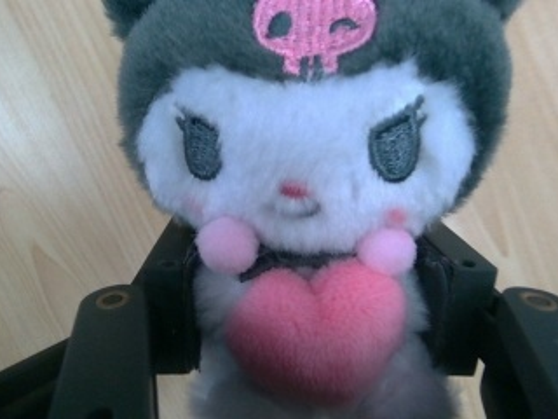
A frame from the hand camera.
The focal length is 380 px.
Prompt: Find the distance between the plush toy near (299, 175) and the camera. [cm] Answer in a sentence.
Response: The camera is separated from the plush toy near (299, 175) by 6.4 cm.

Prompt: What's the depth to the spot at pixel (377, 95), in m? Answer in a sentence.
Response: The range from the camera to the spot at pixel (377, 95) is 0.061 m.

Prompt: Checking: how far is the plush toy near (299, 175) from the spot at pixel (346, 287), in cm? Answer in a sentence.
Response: The distance of the plush toy near (299, 175) from the spot at pixel (346, 287) is about 2.2 cm.

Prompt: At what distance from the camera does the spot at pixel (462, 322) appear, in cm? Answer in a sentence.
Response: The spot at pixel (462, 322) is at a depth of 7.5 cm.

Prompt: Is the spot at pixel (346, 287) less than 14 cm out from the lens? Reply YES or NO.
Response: YES

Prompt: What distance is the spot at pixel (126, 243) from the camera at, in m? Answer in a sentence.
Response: The distance from the camera to the spot at pixel (126, 243) is 0.244 m.

